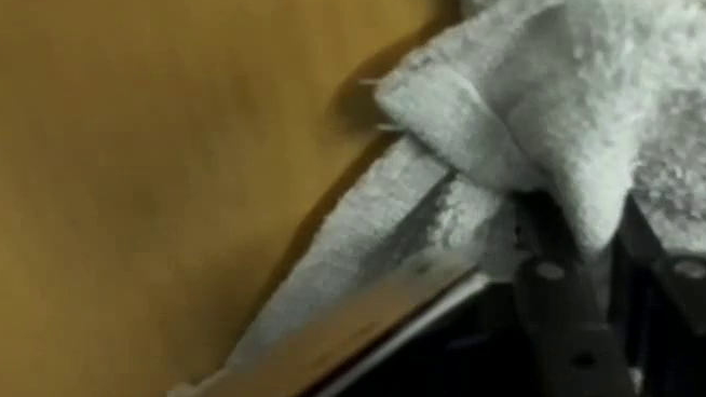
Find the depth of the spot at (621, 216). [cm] Roughly 14.0 cm.
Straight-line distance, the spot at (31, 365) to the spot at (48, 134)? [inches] Roughly 2.2 in.
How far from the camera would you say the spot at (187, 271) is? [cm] It's 17.5 cm away.
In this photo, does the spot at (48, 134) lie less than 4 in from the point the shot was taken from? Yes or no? no
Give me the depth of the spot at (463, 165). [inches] Looks like 6.0 in.
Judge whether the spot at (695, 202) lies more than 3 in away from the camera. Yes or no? yes
